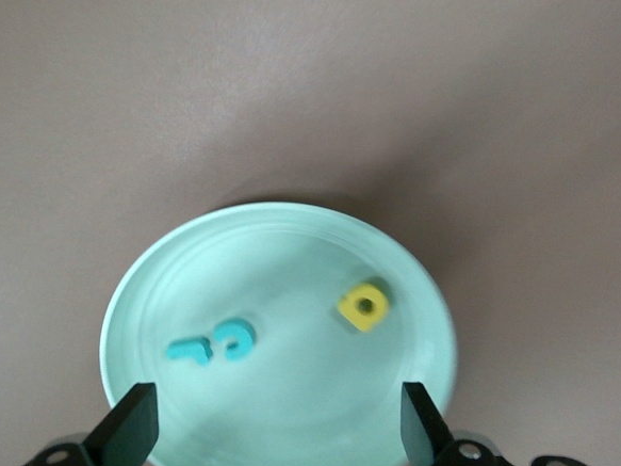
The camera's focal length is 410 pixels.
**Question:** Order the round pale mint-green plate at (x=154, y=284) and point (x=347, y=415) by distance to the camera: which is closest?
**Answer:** the round pale mint-green plate at (x=154, y=284)

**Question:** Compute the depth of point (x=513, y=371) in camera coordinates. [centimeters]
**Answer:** 26.6cm

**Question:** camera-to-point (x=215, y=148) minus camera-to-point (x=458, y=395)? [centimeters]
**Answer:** -5.0cm

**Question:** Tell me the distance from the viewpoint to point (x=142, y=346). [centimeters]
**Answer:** 23.4cm

